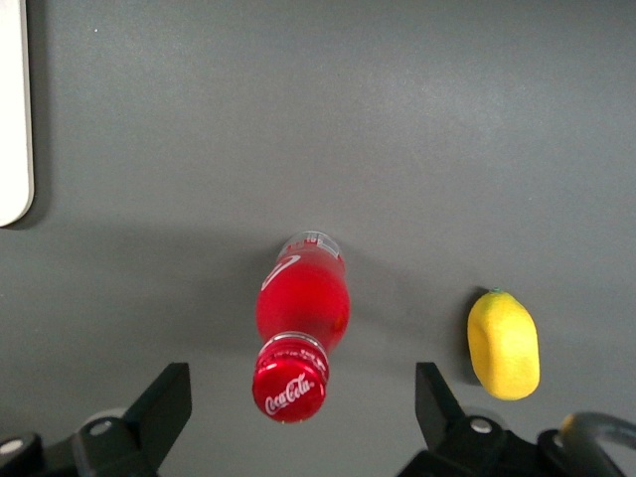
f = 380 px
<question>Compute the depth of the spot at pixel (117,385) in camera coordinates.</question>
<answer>13.1 inches.</answer>
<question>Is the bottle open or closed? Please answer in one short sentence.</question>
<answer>The bottle is closed with its cap on.</answer>
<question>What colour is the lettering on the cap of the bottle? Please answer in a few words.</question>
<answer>White lettering</answer>
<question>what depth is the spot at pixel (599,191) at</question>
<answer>11.9 inches.</answer>
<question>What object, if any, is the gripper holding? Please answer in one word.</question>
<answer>Nothing</answer>
